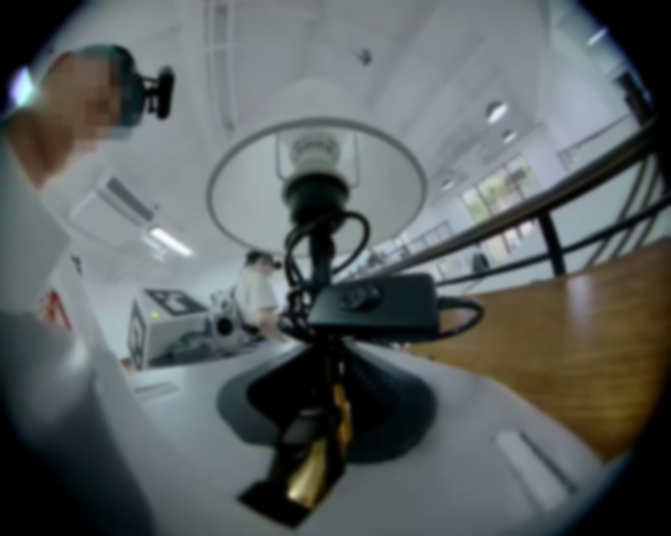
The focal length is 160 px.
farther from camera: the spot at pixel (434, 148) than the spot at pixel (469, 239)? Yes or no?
yes
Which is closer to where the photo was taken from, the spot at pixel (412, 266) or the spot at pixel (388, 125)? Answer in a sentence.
Between the spot at pixel (388, 125) and the spot at pixel (412, 266), the nearer to the camera turns out to be the spot at pixel (412, 266).
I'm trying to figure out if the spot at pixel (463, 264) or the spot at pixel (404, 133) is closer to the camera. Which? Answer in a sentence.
Between the spot at pixel (463, 264) and the spot at pixel (404, 133), the one more in the foreground is the spot at pixel (404, 133).
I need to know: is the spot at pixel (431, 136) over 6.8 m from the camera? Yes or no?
no
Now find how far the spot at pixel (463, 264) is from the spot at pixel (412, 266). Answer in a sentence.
As the crow flies, the spot at pixel (412, 266) to the spot at pixel (463, 264) is 6.85 m.
